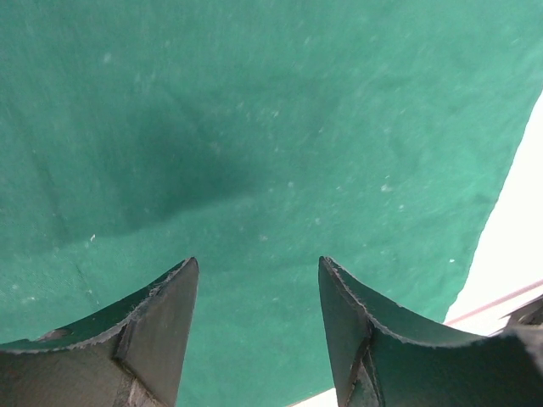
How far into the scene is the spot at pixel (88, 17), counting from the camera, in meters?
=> 0.117m or so.
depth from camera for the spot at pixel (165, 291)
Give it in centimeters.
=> 10.1cm or so.
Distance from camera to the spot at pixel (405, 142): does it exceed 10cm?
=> yes
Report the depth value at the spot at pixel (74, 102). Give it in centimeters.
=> It's roughly 12.9cm from the lens.
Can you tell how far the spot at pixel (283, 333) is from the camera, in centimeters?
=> Approximately 25.6cm.
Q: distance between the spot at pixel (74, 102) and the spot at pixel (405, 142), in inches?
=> I get 6.8in.
